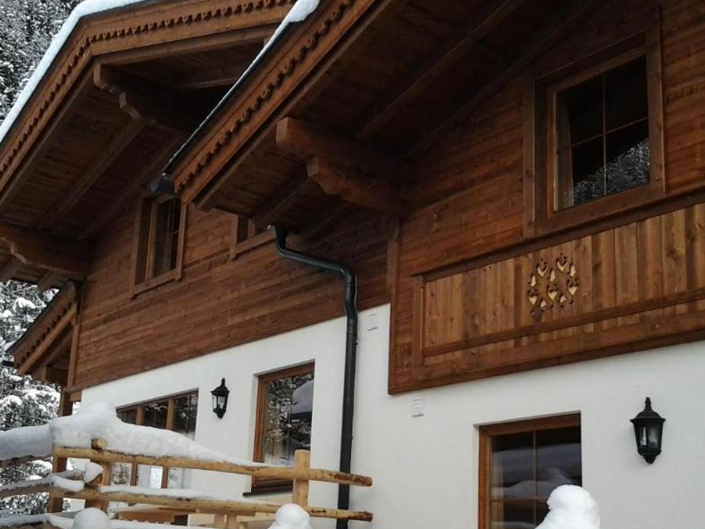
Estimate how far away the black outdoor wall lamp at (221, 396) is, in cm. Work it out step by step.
Edge pixels: (220, 381), (223, 417)
Actual size ≈ 36.5 cm
Apparent size = √((223 - 220)² + (417 - 381)²) = 36 px
Focal length ≈ 1040 px
Depth = focal length · actual size / apparent size = 1040 · 36.5 / 36 = 1054.4 cm
